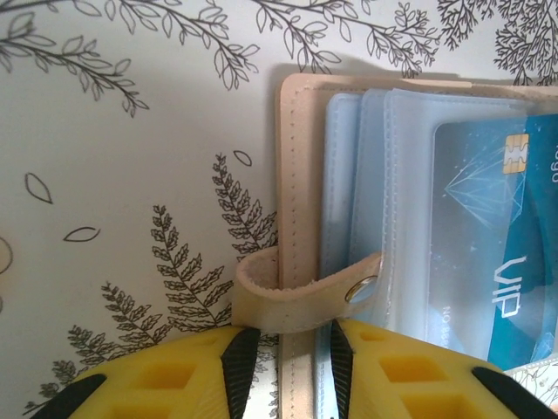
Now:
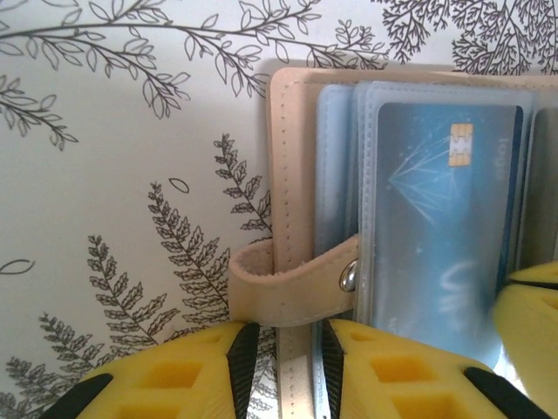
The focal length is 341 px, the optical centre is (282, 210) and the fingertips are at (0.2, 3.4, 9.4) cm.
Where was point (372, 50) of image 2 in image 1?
[426, 34]
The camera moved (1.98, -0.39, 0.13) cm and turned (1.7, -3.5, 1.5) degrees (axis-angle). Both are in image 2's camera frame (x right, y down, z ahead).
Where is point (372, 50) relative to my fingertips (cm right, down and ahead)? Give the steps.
Match in image 1: (426, 34)
Lens distortion: small
Corrected for the turn = (426, 34) rotated by (-1.7, 3.5, -1.5) degrees = (444, 38)
Shift in x = 444 - 372 = 72 px
Pixels from centre = 444 - 282 = 162 px
Depth = (focal length * move right - pixels from centre * move ahead) / shift = (341 * 1.98 - 162 * 0.13) / 72 = (675.18 - 21.06) / 72 = 654.12 / 72 = 9.1 cm
Right of the camera = (x - centre x) * depth / focal length = (372 - 282) * 9.1 / 341 = 2.4 cm
Down from the camera = (y - centre y) * depth / focal length = (50 - 210) * 9.1 / 341 = -4.3 cm
Offset = (right, down, depth) - fingertips = (2.4, -4.3, 9.1) - (0.2, 3.4, 9.4) = (2.2, -7.7, -0.3) cm
If I closed now, would that point be between the fingertips? no
